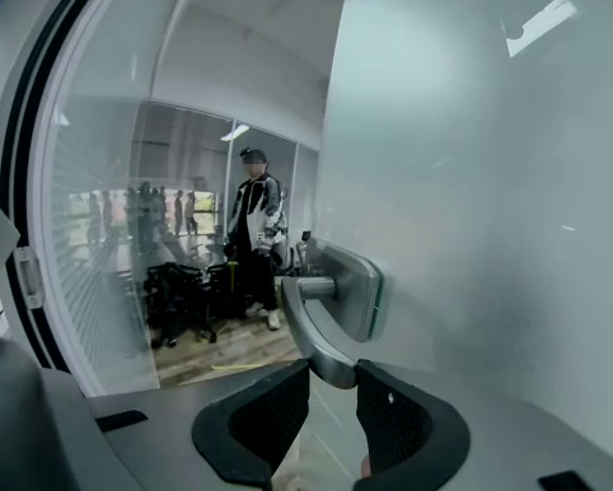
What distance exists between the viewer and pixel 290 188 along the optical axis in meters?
3.196

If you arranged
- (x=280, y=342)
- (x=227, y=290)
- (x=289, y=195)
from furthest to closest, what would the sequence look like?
(x=289, y=195) → (x=227, y=290) → (x=280, y=342)

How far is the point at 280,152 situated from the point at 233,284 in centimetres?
213.9

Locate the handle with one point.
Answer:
(312, 327)

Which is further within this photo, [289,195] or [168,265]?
[289,195]

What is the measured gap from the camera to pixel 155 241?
1963 millimetres

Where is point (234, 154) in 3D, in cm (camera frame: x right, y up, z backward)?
(-97.6, 123.2, -246.9)

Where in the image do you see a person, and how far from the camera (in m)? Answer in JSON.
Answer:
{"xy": [252, 233], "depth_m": 1.475}

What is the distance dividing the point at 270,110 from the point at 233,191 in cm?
129.8

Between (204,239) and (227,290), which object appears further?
(204,239)

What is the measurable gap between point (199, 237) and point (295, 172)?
6.014 ft

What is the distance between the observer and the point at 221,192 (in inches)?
96.99

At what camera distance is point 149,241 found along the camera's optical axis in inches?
75.32

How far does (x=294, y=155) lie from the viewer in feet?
10.183

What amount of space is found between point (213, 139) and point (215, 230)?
1.176 metres

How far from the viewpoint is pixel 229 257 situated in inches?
69.02

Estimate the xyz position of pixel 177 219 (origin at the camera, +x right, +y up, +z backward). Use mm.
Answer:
(-1544, 336, -2123)

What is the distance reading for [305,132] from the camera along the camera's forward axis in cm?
306.7

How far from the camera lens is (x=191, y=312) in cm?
130.1
